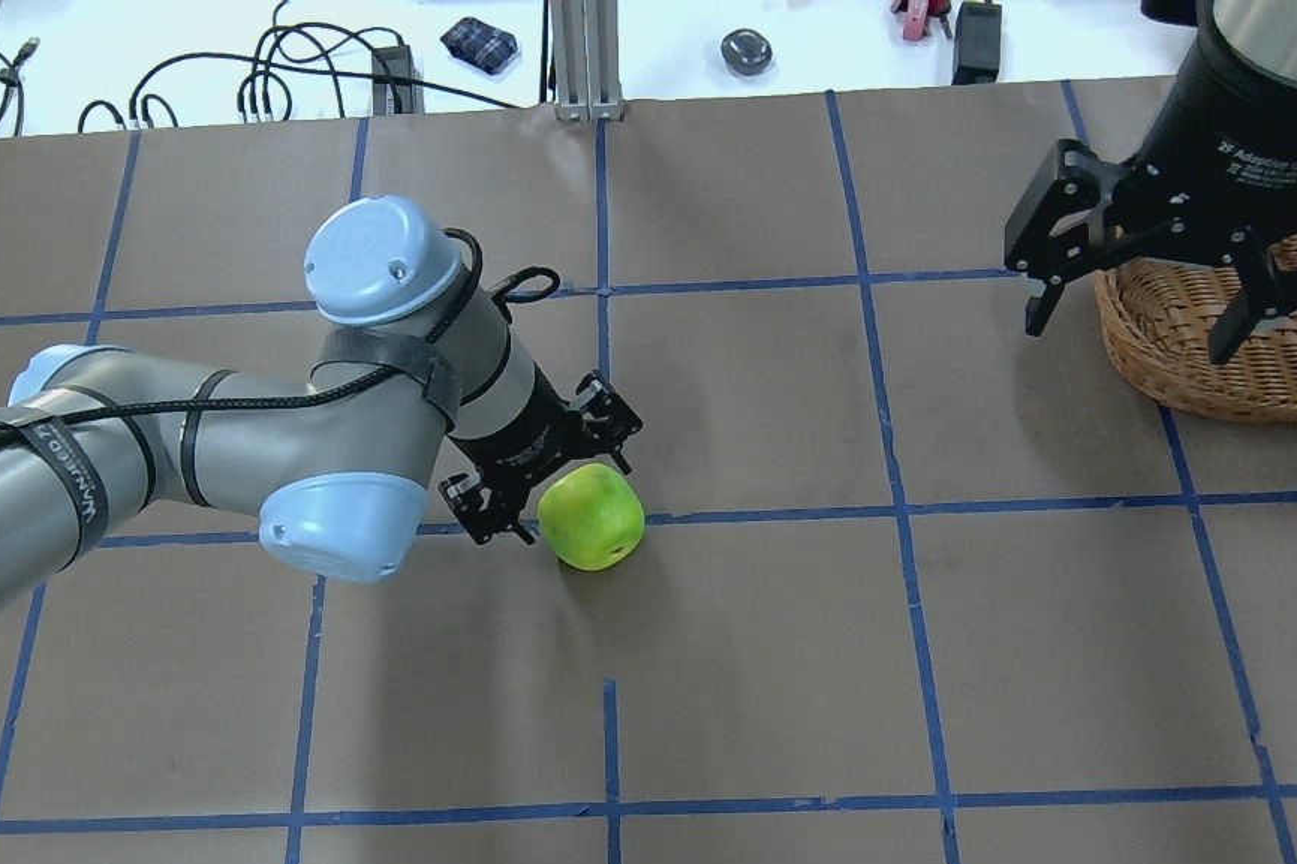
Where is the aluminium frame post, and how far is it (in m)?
(584, 35), 0.974 m
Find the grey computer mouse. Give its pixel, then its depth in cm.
(746, 51), 118.9 cm
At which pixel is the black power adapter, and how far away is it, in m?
(978, 26), 1.174 m
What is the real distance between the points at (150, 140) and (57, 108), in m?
0.23
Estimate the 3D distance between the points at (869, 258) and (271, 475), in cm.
66.8
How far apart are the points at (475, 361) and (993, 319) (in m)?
0.57
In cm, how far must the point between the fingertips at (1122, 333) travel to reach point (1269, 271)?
8.1
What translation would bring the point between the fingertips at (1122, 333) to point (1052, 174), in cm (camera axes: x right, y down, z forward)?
-6.8, -5.8, -7.1
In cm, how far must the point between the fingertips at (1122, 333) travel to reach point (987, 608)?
33.5
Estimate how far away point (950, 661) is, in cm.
82.3
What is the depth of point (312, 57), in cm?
122.5
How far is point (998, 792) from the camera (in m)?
0.78
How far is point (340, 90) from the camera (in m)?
1.20
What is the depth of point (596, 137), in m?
1.05
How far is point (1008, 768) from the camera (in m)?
0.78
